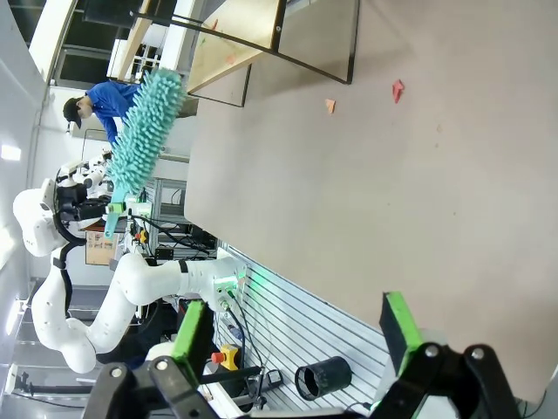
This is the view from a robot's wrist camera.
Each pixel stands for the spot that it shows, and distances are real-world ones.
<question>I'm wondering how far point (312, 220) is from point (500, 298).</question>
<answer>about 34.5 cm</answer>
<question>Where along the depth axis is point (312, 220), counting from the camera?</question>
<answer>about 55.8 cm</answer>
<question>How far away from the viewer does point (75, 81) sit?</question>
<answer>about 410.7 cm</answer>
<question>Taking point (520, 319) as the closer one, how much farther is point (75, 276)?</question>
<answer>about 497.3 cm</answer>
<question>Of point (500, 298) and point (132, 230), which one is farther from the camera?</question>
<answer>point (132, 230)</answer>
